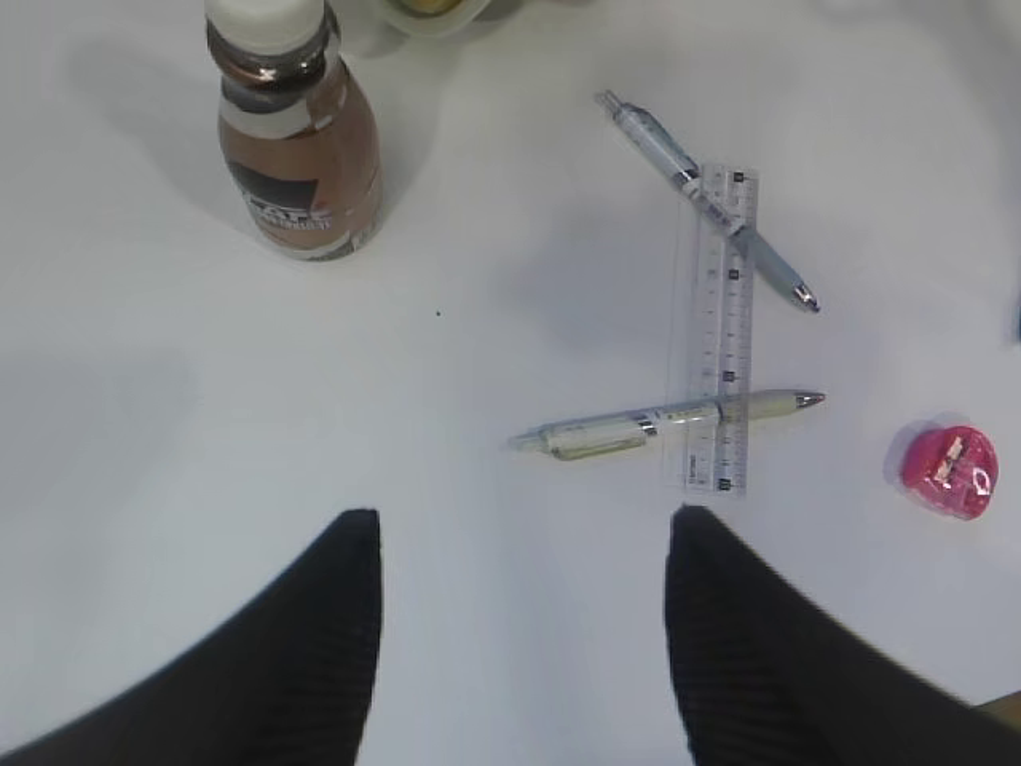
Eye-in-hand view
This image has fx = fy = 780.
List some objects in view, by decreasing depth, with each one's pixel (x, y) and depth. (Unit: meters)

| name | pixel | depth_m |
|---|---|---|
| pen | [638, 125] | 0.389 |
| red bottle cap | [954, 471] | 0.367 |
| clear plastic ruler | [715, 457] | 0.364 |
| pen | [568, 441] | 0.352 |
| brown glass bottle | [299, 134] | 0.256 |

